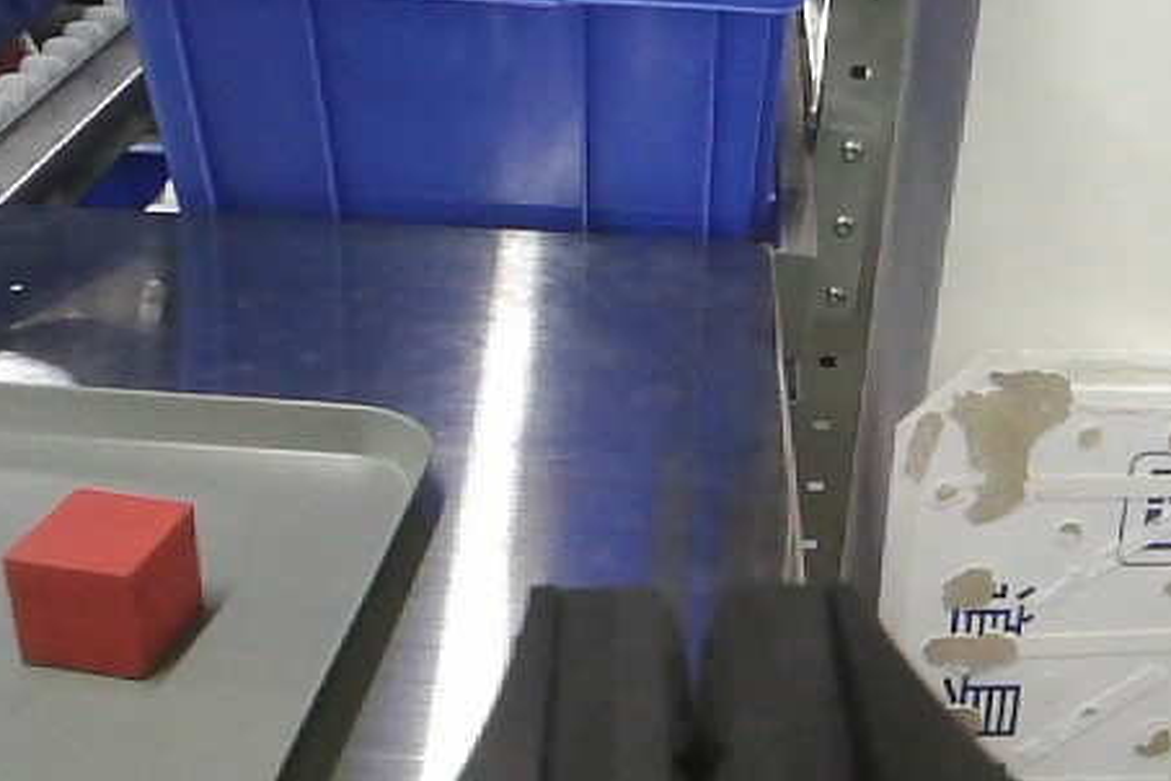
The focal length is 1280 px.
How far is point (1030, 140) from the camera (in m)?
0.849
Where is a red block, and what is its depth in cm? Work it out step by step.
Location: (104, 575)
Edges: (7, 569), (199, 596)
Size in pixels = sqrt((199 - 7)^2 + (596 - 569)^2) = 194 px
True size: about 4.8 cm
Depth = focal length * true size / size in pixels = 1280 * 4.8 / 194 = 31.7 cm
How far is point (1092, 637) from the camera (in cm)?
97.8
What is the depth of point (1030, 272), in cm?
88.3
